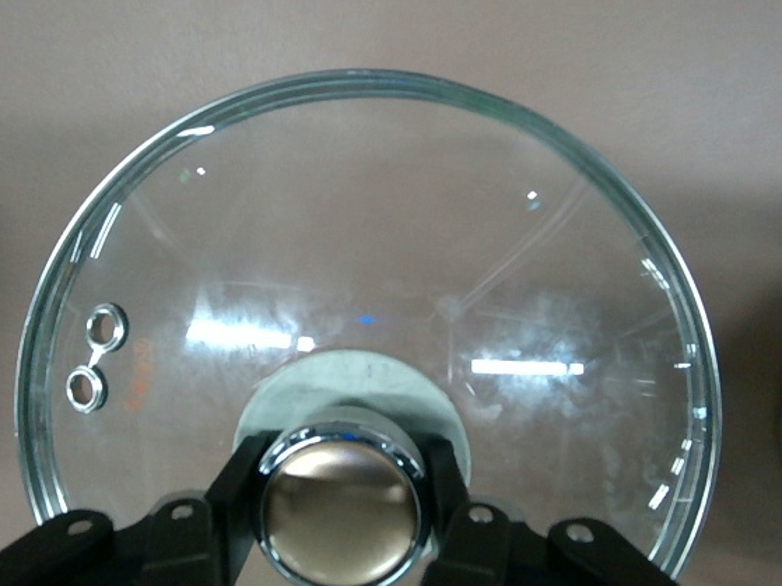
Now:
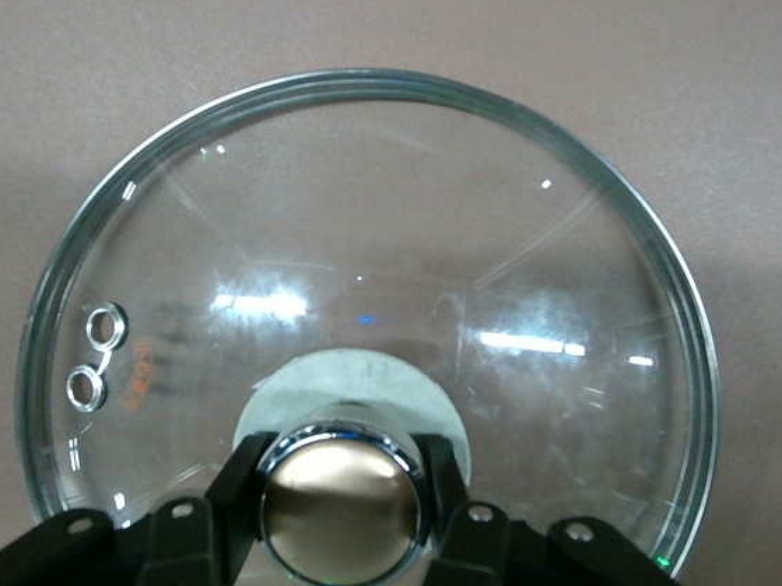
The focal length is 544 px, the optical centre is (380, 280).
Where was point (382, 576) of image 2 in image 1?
moved
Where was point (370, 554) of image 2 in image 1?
moved
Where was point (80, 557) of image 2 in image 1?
on the gripper
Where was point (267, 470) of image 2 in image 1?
moved
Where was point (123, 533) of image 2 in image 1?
on the gripper
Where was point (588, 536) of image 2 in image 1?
on the gripper
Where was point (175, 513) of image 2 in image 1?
on the gripper
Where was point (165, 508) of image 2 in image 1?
on the gripper
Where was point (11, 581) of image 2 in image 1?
on the gripper
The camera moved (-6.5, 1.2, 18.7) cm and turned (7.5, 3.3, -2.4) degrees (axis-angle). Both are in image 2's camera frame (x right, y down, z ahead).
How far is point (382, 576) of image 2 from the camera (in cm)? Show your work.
Match in image 1: it moved, so can't triangulate
Depth ≈ 13.2 cm
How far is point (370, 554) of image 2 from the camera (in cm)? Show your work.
Match in image 1: it moved, so can't triangulate
Depth ≈ 13.2 cm
